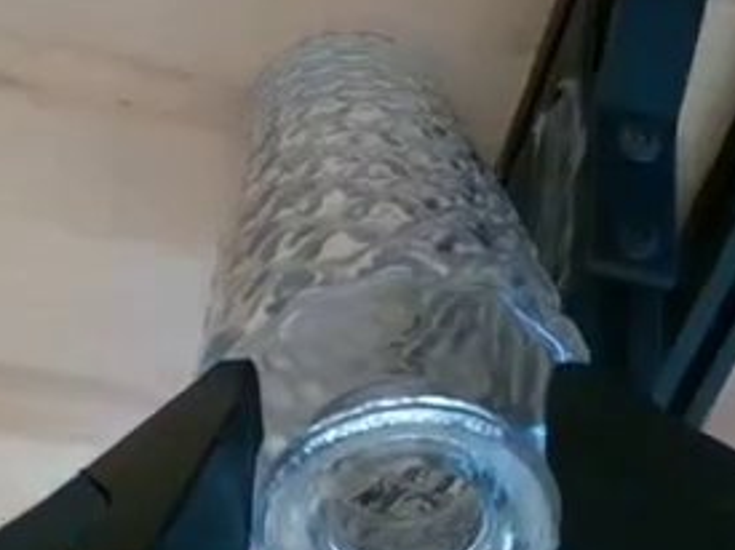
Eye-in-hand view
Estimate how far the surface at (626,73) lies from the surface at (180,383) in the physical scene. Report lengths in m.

0.145 m

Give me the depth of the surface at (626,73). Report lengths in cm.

17.6 cm

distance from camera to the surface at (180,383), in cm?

24.4 cm

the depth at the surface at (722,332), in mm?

238 mm

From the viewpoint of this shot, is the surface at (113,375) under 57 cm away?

yep

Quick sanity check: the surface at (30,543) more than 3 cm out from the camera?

yep

